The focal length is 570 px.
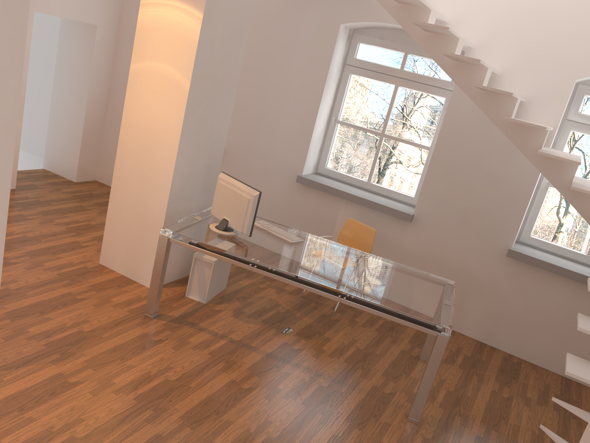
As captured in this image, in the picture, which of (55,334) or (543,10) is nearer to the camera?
(55,334)

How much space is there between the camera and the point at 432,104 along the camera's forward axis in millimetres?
7604

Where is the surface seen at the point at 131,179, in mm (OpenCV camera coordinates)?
(-1420, -367, 4878)

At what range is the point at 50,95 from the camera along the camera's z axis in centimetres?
780

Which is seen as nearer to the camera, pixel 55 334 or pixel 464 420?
pixel 55 334

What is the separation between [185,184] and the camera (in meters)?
4.88

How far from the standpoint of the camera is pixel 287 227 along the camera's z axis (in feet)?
16.8

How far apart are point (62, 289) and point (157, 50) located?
6.84 feet

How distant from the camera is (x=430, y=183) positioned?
567cm

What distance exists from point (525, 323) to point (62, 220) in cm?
481

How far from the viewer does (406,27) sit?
16.1 feet

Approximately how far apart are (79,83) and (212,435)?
527cm

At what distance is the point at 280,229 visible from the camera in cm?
492

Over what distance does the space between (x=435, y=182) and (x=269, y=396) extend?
2.85 meters

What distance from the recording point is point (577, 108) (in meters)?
5.30

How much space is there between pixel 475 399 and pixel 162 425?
2.54 m

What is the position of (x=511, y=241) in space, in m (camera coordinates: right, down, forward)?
(2.05, 0.19, 5.41)

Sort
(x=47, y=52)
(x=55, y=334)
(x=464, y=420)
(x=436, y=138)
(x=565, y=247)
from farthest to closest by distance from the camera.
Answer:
(x=47, y=52)
(x=436, y=138)
(x=565, y=247)
(x=464, y=420)
(x=55, y=334)

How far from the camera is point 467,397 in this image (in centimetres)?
452

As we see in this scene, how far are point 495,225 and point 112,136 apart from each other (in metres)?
4.88

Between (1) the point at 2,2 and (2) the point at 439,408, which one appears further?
(2) the point at 439,408

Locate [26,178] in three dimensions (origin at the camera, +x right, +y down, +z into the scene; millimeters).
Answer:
(-3349, -537, 6998)

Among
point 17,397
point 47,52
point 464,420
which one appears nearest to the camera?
point 17,397
